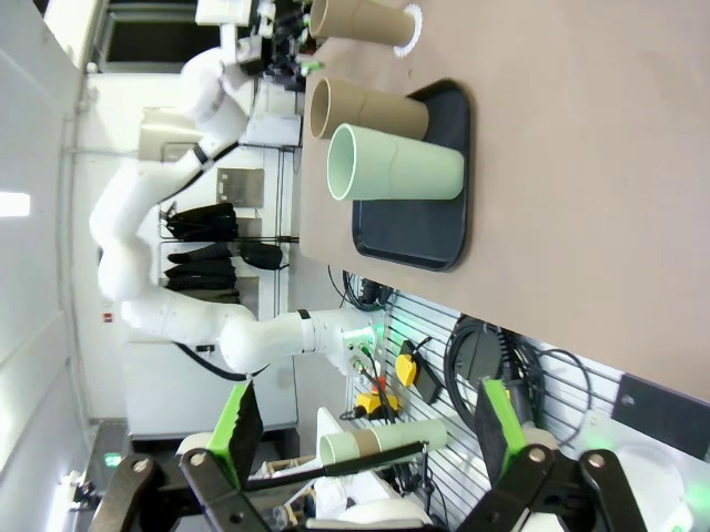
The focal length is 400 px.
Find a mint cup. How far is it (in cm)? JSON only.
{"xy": [373, 165], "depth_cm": 41.9}
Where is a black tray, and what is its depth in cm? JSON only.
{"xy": [419, 233], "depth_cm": 58.9}
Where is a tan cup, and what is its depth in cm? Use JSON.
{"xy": [338, 102], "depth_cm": 48.0}
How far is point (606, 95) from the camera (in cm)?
29.0
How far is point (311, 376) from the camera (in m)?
4.002
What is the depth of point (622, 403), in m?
0.401
